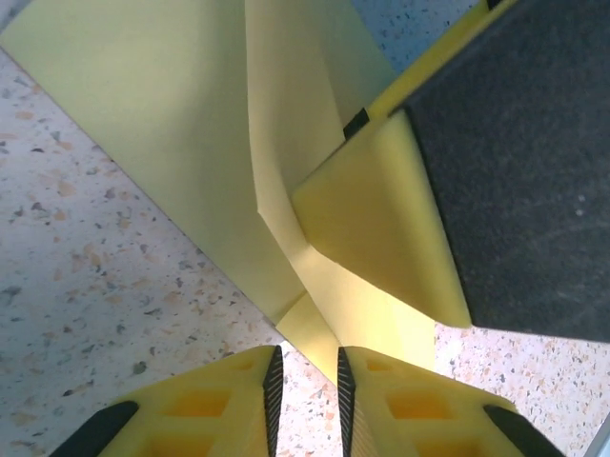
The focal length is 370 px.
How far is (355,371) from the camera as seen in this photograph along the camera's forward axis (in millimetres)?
74

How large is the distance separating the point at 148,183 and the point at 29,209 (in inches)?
1.13

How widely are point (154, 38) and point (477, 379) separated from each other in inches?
6.97

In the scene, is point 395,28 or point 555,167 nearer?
point 555,167

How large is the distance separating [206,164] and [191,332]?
0.050m

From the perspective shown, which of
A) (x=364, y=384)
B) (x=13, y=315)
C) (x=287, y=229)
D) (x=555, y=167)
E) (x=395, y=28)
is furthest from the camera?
(x=395, y=28)

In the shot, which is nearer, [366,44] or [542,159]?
[542,159]

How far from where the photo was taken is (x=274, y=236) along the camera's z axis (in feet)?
0.388

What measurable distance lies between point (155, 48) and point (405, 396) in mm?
108

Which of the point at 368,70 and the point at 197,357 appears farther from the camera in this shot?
the point at 368,70

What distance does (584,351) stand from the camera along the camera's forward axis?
197 mm

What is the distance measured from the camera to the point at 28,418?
0.091 m

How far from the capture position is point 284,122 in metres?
0.121

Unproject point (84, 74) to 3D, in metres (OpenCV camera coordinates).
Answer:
(-0.058, -0.040, 0.096)

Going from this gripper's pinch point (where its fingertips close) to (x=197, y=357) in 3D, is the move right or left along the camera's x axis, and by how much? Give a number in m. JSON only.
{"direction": "left", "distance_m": 0.033}

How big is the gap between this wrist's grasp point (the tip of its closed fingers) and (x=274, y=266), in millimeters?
36

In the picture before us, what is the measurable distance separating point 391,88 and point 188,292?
86mm

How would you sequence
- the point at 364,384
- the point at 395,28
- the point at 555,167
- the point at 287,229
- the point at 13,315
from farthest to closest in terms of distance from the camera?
the point at 395,28
the point at 287,229
the point at 13,315
the point at 364,384
the point at 555,167

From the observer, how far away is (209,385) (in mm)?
70

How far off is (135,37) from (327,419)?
0.439 ft

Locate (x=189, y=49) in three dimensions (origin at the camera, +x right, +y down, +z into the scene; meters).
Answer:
(-0.034, -0.052, 0.108)

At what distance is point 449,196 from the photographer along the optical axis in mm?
52

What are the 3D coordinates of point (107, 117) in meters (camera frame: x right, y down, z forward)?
(-0.053, -0.030, 0.099)

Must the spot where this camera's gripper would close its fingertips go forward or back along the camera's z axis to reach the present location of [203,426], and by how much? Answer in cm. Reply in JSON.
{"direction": "back", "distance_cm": 3.5}

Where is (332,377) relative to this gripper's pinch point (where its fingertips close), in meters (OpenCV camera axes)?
(0.008, 0.018, 0.035)

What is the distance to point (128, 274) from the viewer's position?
101 millimetres

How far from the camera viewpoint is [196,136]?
0.357 ft
